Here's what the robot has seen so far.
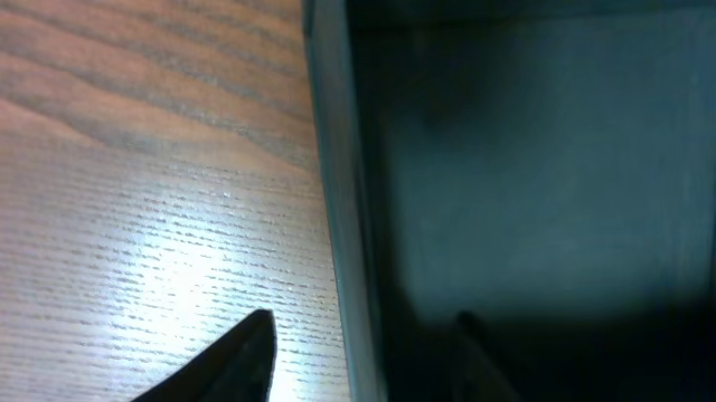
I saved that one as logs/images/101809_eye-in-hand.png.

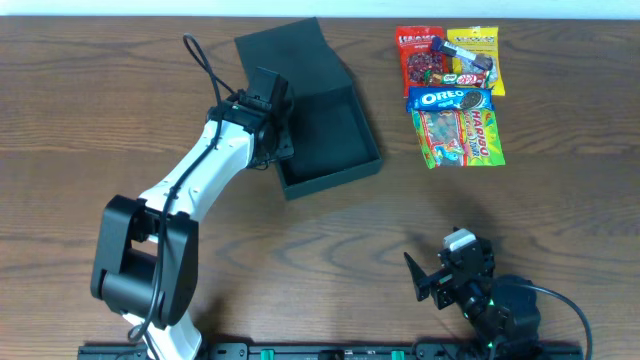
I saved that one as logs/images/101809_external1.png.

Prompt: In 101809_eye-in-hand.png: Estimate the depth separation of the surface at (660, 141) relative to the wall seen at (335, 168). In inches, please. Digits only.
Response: 1.1

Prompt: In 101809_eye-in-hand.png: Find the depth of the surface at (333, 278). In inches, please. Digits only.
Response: 6.5

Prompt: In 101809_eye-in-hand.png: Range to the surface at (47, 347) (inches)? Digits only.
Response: 6.0

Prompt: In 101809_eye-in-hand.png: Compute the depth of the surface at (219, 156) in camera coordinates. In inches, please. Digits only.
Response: 5.8

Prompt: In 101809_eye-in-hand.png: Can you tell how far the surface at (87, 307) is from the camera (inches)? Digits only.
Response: 5.9

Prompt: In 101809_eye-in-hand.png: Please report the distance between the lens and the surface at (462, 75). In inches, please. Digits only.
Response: 6.0

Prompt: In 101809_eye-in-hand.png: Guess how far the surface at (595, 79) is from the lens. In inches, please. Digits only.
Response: 6.4

